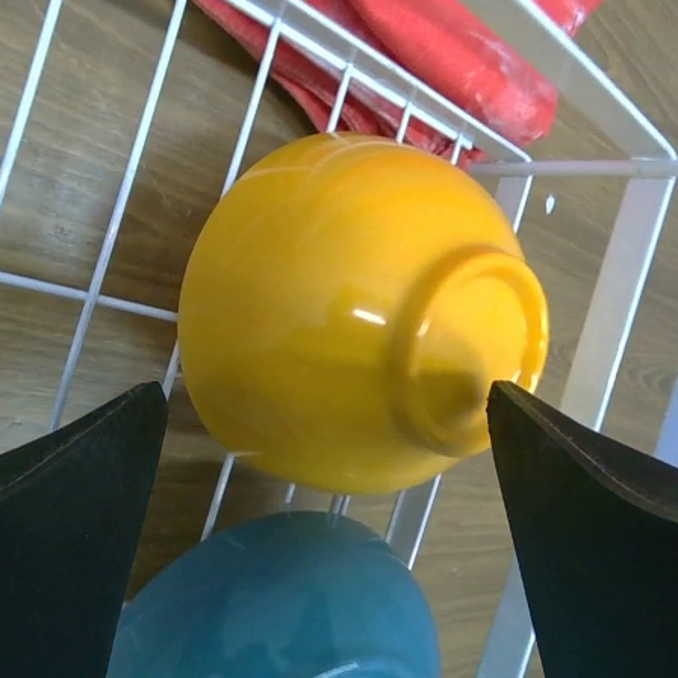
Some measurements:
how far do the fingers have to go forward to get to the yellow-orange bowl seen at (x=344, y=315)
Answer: 0.6cm ahead.
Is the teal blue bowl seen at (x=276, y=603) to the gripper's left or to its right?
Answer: Pretty sure it's left.
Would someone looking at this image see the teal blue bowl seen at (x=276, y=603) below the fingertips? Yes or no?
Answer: Yes.
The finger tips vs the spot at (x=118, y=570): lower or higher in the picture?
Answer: In the picture, the finger tips appear higher than the spot at (x=118, y=570).
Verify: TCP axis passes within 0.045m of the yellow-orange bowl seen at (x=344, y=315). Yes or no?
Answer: yes
